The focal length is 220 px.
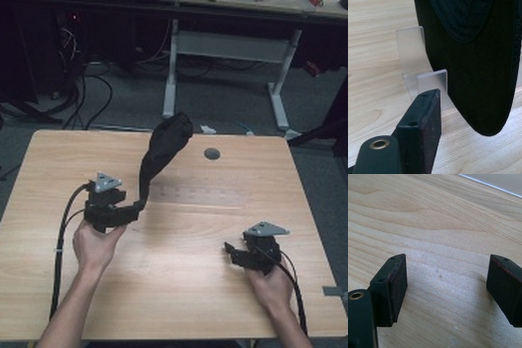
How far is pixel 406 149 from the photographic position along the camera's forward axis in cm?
7.6

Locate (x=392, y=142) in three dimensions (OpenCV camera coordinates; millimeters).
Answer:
(-13, 18, 71)

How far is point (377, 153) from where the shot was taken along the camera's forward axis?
0.214ft

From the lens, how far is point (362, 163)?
0.062 meters

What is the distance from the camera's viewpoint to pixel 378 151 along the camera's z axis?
6.6cm

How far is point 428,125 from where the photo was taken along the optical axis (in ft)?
0.267

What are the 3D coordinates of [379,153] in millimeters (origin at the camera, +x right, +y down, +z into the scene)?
(-16, 19, 65)

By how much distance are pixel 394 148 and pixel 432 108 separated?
27 mm

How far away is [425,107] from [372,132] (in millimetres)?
210

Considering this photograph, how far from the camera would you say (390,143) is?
0.230 ft

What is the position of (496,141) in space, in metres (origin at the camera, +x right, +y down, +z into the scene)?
(0.082, 0.073, 0.278)

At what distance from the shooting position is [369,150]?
0.067 m

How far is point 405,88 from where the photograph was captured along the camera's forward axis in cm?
34.4

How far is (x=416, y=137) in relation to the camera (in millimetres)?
75
